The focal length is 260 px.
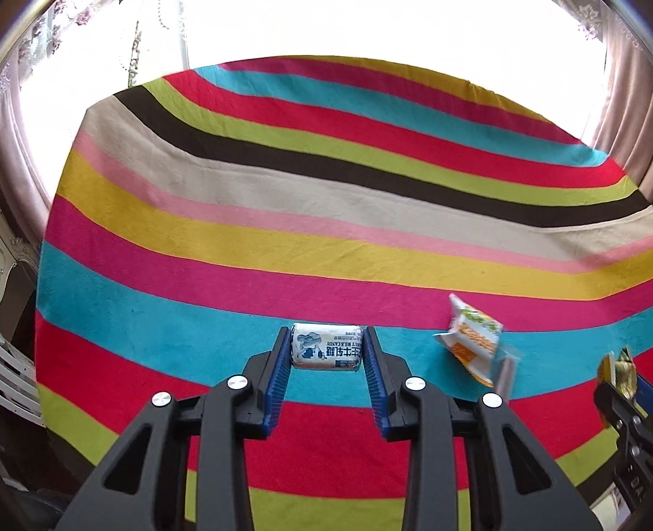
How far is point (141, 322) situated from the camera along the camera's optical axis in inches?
7.12

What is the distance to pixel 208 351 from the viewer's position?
0.175 meters

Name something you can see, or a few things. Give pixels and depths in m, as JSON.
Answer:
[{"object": "striped tablecloth", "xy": [328, 211], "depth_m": 0.271}, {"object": "white milk candy", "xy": [327, 348], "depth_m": 0.109}]

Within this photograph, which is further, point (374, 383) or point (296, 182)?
point (296, 182)

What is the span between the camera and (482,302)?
0.692ft

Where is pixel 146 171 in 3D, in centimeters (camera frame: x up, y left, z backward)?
(10.5, 19.8, -21.7)

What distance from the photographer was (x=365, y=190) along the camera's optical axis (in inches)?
11.65

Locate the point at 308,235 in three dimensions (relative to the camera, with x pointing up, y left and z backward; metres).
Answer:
(0.029, 0.018, -0.250)

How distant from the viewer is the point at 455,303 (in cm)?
18.3

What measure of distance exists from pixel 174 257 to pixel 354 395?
205 millimetres

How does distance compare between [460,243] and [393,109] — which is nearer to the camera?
[460,243]

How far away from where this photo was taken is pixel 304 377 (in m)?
0.168

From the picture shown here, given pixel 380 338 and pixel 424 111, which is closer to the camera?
pixel 380 338

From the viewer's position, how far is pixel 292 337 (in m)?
0.112

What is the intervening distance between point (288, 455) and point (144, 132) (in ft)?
1.125

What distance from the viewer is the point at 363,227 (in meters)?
0.263

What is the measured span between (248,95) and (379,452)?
464 millimetres

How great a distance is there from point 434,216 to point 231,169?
0.823 ft
